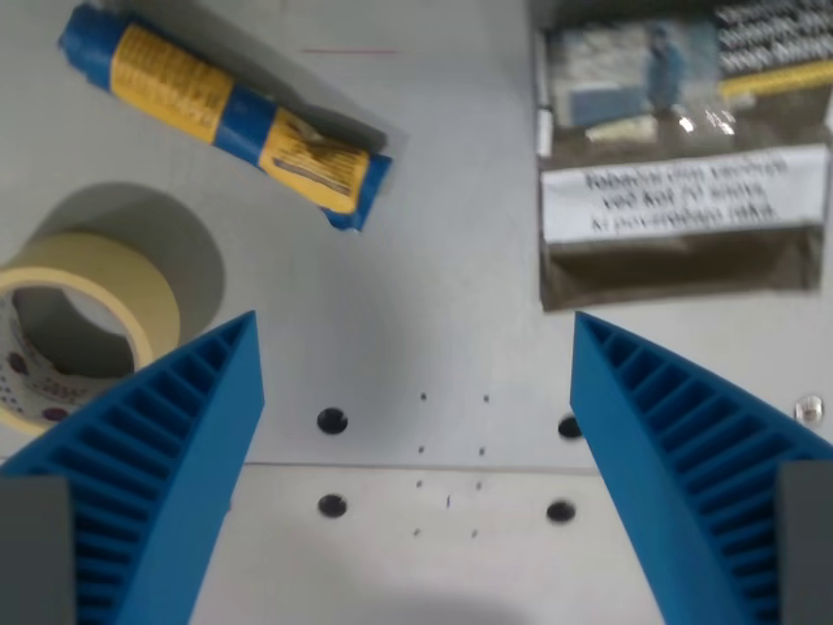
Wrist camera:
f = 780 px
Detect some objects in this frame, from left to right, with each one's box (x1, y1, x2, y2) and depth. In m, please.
- masking tape roll: [0, 233, 180, 435], 0.410 m
- blue and yellow tube: [60, 5, 390, 230], 0.338 m

